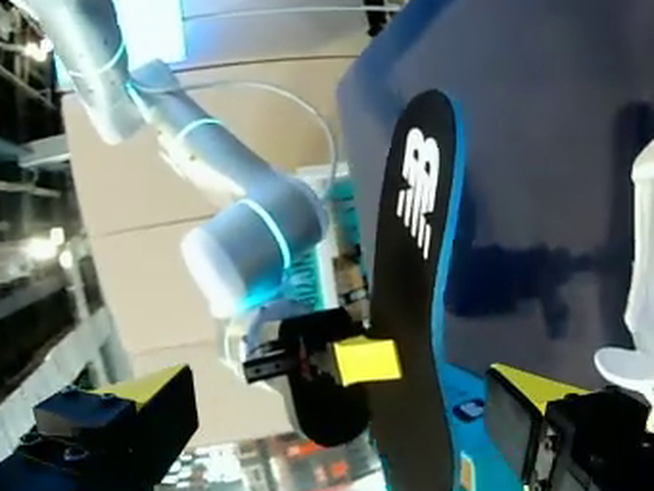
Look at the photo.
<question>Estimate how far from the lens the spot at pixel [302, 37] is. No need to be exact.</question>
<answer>roughly 208 centimetres</answer>
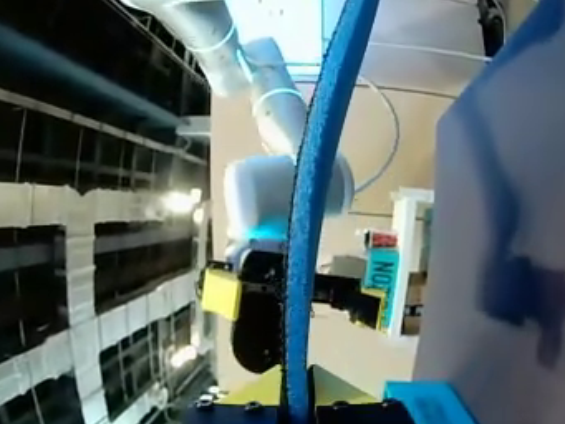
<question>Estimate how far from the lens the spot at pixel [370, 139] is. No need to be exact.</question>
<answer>roughly 207 centimetres</answer>
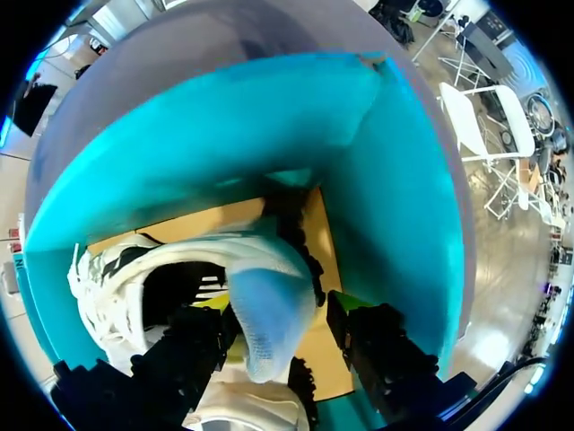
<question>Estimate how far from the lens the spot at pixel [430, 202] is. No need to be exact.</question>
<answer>roughly 4 centimetres</answer>
